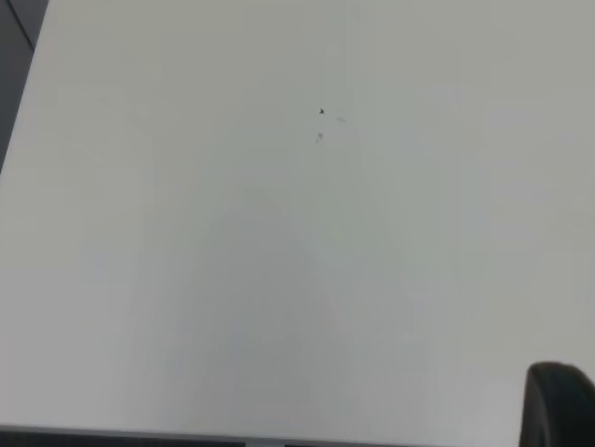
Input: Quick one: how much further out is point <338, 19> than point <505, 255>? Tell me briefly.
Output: 10.1 cm behind.
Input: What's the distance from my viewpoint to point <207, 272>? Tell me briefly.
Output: Somewhere near 52.1 cm.
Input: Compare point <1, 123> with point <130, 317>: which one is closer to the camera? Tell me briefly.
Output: Point <130, 317>.
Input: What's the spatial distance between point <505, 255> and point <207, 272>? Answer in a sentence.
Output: They're about 19.6 cm apart.
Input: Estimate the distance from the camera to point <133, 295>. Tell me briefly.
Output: About 51.6 cm from the camera.
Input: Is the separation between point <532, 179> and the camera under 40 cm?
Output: no
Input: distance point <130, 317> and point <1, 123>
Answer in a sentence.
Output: That's roughly 69.0 cm.
